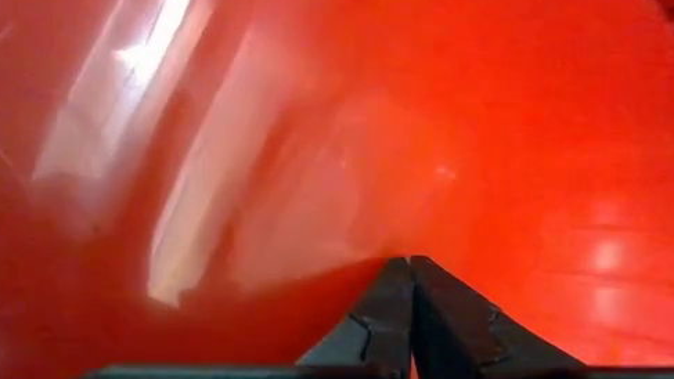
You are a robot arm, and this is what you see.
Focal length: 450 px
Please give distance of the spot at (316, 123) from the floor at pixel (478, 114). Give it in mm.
47
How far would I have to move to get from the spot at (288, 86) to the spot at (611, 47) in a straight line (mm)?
111
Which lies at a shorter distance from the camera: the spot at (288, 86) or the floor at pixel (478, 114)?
spot at (288, 86)
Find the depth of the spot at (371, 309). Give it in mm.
74
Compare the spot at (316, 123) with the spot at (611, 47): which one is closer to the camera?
spot at (316, 123)
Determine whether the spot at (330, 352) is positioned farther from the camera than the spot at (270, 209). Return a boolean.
false
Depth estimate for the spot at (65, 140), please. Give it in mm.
81
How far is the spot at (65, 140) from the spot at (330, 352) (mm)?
59
